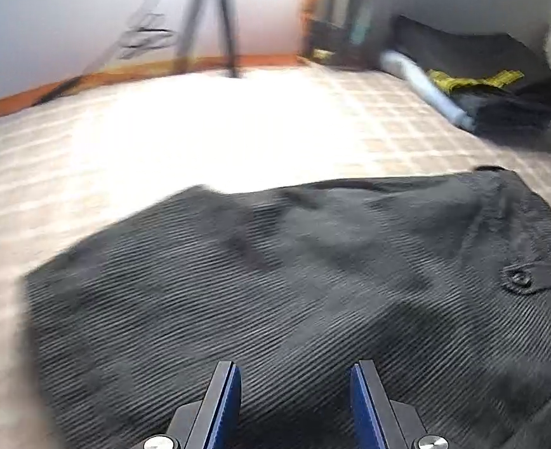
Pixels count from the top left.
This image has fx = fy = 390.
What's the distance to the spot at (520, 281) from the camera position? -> about 24.8 cm
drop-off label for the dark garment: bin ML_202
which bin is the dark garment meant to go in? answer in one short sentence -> it should go in bin ML_202.
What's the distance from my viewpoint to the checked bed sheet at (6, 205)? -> about 30.4 cm
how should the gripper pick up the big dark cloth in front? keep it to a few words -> pinch a fold and lift gently
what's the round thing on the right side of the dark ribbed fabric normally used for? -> it looks like a button, which is normally used for fastening clothing.
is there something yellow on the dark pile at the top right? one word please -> yes
